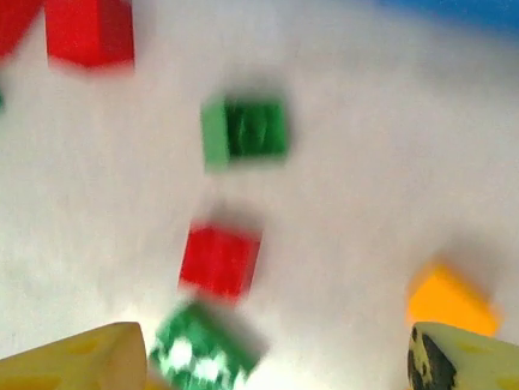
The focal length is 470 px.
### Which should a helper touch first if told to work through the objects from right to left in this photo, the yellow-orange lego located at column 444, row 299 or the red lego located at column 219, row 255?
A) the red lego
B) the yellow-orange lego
B

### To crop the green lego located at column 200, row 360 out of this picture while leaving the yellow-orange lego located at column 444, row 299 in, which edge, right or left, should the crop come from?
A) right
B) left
B

